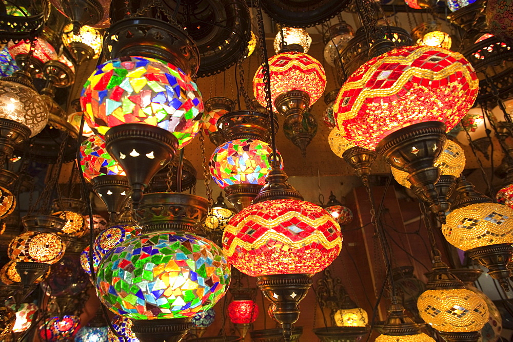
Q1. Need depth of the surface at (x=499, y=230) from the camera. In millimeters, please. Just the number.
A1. 837

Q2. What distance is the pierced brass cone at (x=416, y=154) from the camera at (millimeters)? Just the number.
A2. 514

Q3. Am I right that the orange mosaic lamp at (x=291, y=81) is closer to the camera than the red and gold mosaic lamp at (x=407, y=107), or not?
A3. No.

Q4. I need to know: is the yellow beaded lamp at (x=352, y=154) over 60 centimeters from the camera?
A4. Yes.

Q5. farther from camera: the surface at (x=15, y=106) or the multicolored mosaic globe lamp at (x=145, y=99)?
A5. surface at (x=15, y=106)

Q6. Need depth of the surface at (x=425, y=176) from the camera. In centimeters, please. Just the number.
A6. 51.4

